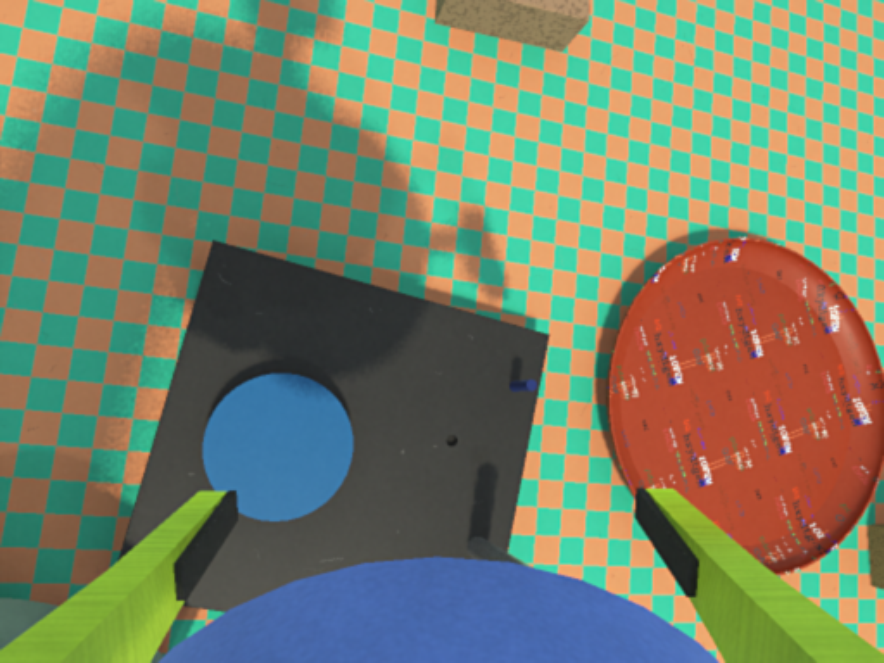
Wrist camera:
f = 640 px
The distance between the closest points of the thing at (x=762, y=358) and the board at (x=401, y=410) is 33 mm.
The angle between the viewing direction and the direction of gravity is 17°.
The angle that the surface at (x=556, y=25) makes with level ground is 90°.
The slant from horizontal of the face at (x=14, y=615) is 90°.
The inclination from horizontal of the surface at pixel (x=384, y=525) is 0°.
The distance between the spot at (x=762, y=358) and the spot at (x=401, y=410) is 195 mm.
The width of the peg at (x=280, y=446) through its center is 54 mm.
